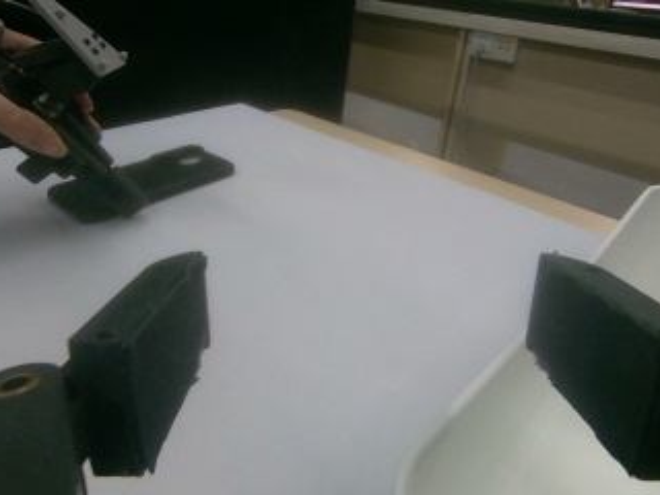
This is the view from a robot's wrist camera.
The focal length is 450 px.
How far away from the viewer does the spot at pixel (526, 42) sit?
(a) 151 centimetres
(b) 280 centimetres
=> a
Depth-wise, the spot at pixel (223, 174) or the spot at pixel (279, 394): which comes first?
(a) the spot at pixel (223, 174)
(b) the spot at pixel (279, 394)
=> b
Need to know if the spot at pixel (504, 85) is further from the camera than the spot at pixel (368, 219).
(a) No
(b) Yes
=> b
